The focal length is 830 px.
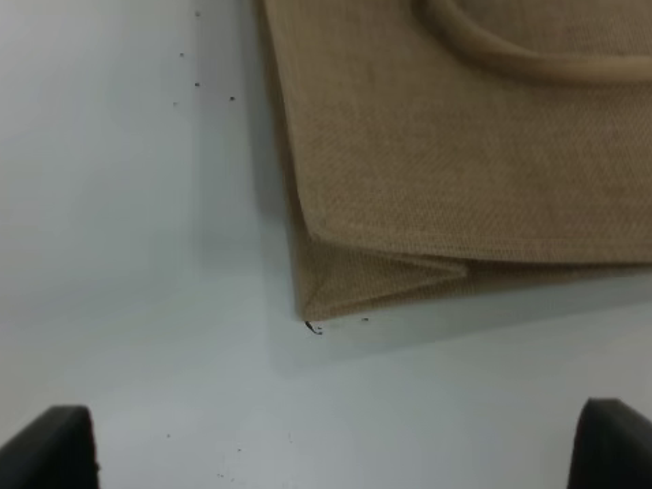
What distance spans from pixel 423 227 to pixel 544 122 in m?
0.107

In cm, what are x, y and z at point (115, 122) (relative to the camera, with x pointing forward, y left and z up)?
(47.7, 12.0, 6.9)

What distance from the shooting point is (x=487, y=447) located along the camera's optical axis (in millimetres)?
388

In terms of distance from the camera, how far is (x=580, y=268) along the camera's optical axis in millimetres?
433

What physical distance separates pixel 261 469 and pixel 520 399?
12.6 cm

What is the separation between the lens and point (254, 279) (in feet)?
1.405

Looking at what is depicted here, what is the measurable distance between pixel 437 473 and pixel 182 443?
0.117 meters

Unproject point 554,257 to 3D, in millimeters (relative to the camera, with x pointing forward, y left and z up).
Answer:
(403, -108, -6)

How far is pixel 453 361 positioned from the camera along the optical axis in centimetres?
40.9

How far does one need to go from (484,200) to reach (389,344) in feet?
0.279

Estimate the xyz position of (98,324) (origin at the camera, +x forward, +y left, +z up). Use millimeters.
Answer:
(413, 112, -39)

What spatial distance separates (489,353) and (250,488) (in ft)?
0.431

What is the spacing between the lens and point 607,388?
404 millimetres

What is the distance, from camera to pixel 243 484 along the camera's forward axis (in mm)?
376

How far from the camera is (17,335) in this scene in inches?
16.12

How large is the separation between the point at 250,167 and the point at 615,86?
0.204m

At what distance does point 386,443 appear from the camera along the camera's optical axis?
0.388 metres

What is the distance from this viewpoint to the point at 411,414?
39.5 centimetres
